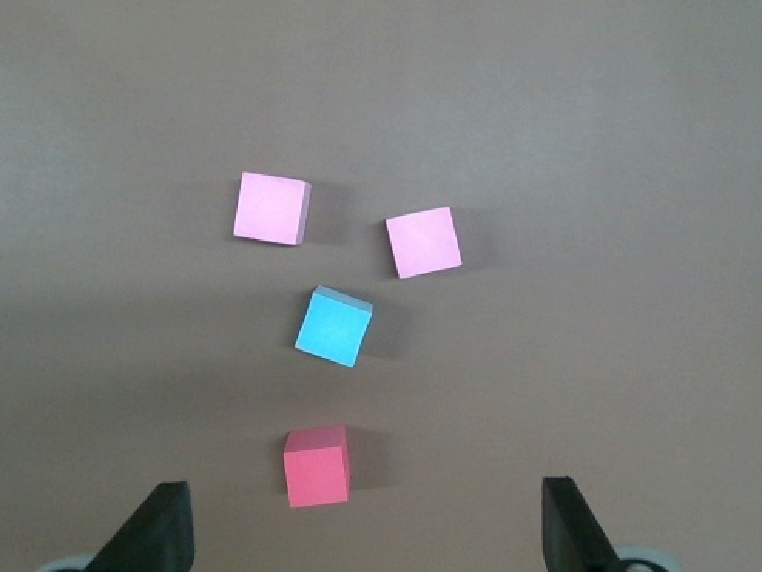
Which side of the photo, bottom or top, should a crop start from so that the light blue block seen at x=332, y=327 disappears before the red block seen at x=318, y=467?
Top
If the photo were rotated 90 degrees clockwise, which would be further left: the light blue block seen at x=332, y=327 or the red block seen at x=318, y=467?
The red block
